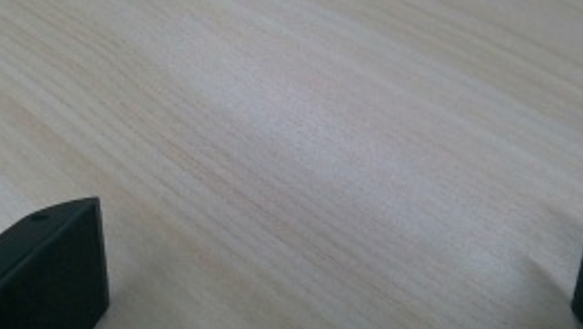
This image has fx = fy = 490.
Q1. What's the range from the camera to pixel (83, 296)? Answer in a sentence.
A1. The depth is 2.9 inches.

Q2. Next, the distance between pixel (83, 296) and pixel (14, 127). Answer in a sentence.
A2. It comes to 2.4 inches.

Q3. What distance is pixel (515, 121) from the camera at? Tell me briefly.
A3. Somewhere near 4.6 inches.

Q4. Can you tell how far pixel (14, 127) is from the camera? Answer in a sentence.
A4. Its depth is about 4.6 inches.

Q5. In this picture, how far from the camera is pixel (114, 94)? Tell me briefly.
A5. 4.7 inches from the camera.

